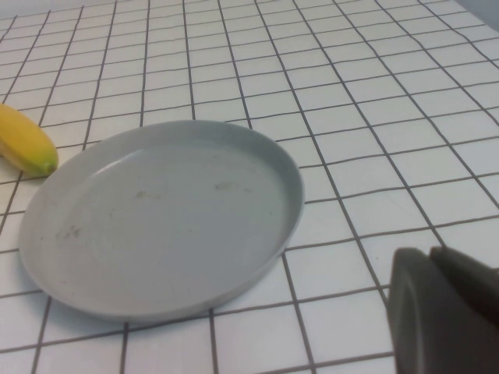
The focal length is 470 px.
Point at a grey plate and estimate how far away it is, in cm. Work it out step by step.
Location: (155, 218)
Opposite edges: (20, 250), (303, 193)
Apparent span = √((303 - 20)² + (250 - 193)²) = 289 px
Real span ≈ 18.9 cm
Distance = focal length × real span / apparent span = 470 × 18.9 / 289 = 30.7 cm
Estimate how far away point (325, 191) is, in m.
0.349
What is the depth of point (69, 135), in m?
0.438
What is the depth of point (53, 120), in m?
0.464
